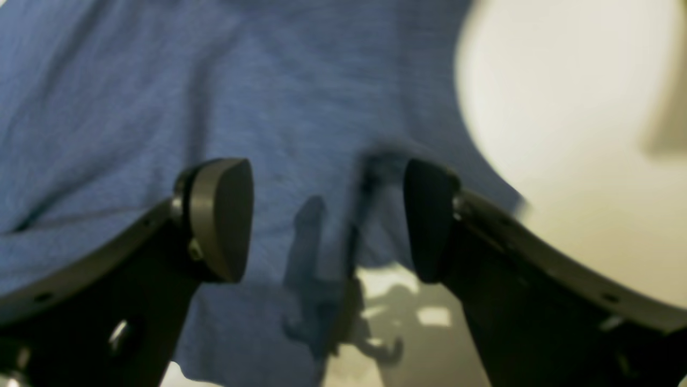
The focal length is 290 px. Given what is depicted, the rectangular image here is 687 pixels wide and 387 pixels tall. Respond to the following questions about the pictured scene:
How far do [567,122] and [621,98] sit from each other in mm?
28

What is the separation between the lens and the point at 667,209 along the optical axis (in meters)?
0.16

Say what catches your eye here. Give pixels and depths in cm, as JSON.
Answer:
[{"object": "shirt", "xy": [161, 81], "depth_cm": 21.2}]

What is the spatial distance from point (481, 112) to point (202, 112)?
187 millimetres

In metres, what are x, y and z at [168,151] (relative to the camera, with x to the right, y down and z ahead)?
(-0.129, -0.031, 0.215)

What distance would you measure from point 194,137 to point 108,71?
0.09m

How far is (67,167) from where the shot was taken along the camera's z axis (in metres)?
0.22

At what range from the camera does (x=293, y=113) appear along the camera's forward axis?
0.20 meters

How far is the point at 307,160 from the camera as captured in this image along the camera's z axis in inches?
7.94

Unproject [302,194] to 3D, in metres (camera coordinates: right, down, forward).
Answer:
(-0.029, 0.001, 0.202)

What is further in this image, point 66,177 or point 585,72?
point 66,177

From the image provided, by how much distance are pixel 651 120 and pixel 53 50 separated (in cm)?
40.5

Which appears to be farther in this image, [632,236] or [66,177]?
[66,177]

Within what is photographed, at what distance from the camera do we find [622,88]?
0.514 feet

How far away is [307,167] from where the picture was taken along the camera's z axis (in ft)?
0.66

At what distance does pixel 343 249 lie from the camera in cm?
20.0

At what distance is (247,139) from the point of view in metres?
0.21
